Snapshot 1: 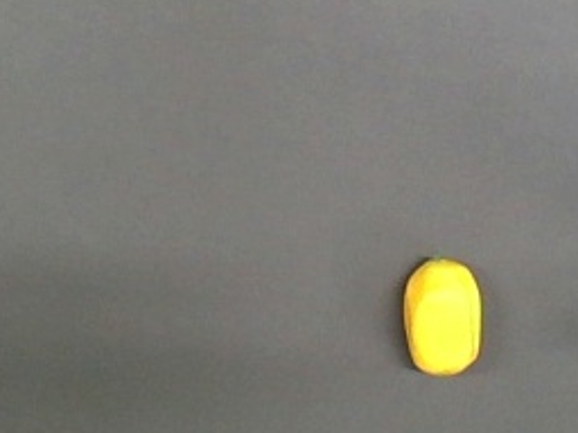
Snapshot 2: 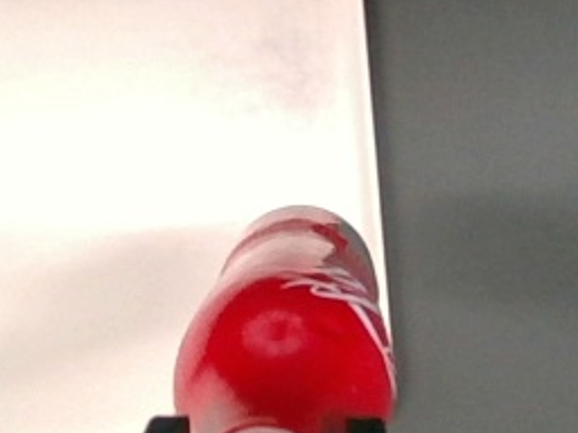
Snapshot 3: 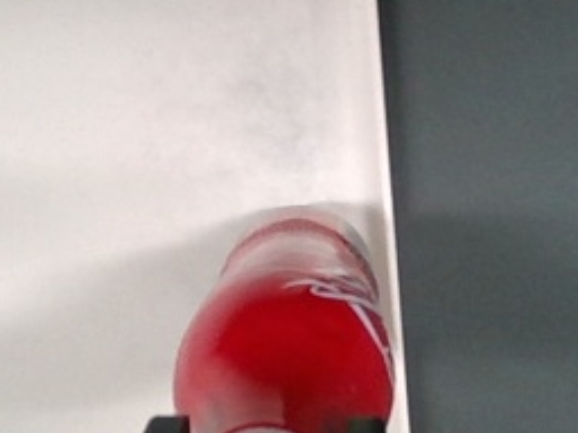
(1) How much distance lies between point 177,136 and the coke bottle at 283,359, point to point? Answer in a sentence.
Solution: Taking depth into account, point 177,136 and the coke bottle at 283,359 are 15.6 cm apart.
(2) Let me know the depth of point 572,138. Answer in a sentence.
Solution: From where the picture was taken, point 572,138 is about 31.1 cm away.
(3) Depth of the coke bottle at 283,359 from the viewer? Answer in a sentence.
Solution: Relative to the camera, the coke bottle at 283,359 sits at a depth of 17.6 cm.
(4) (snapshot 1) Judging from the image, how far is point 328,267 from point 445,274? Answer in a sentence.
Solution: distance from point 328,267 to point 445,274 is roughly 8.3 cm
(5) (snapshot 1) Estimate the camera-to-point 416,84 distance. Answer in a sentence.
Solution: Measured from the camera, point 416,84 is 58.7 cm away.
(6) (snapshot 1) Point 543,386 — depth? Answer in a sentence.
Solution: Point 543,386 sits 62.7 cm from the camera.
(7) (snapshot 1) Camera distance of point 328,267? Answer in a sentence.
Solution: Measured from the camera, point 328,267 is 61.3 cm away.
